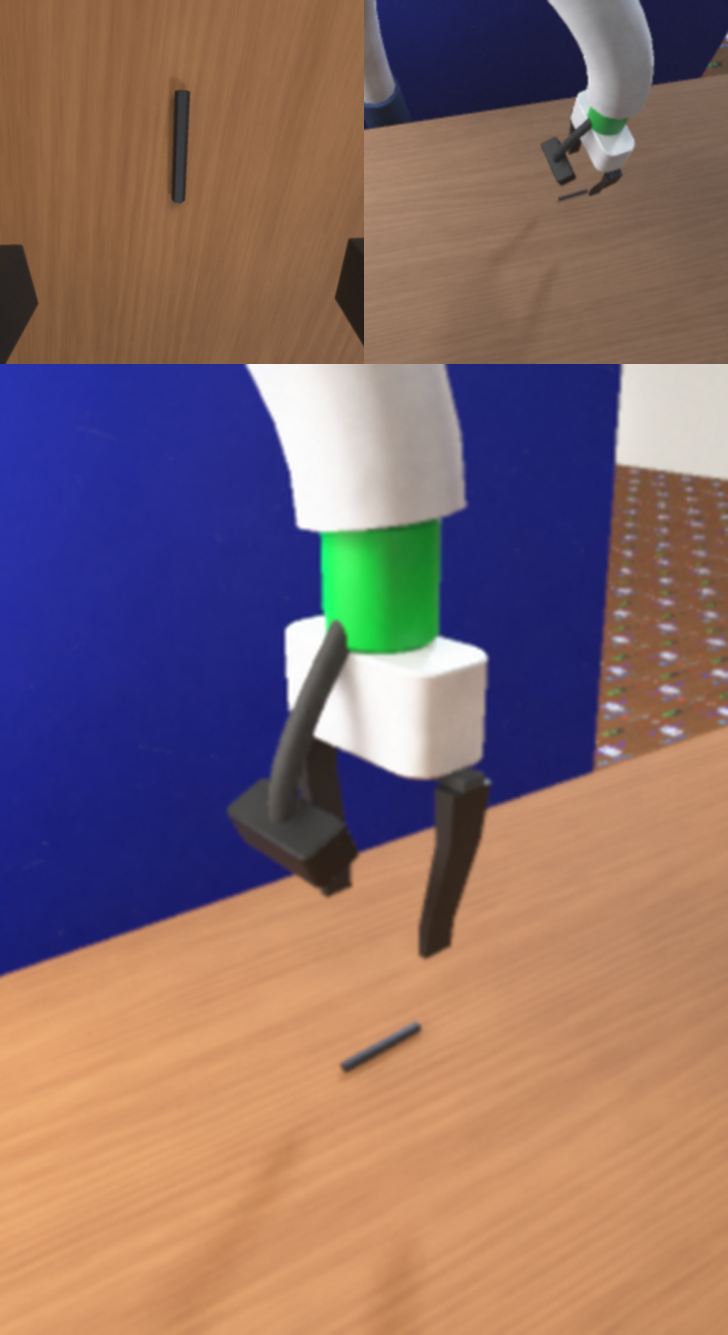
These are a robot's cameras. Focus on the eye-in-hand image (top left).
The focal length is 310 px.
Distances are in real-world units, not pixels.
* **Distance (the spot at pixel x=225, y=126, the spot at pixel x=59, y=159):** 0.087 meters
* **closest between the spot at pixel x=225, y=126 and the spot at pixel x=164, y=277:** The spot at pixel x=225, y=126
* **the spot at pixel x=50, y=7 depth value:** 0.137 meters
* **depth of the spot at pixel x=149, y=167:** 0.164 meters
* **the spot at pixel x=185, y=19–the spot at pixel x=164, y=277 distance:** 0.140 meters
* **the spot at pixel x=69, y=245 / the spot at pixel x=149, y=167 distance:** 0.067 meters
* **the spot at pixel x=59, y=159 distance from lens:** 0.162 meters
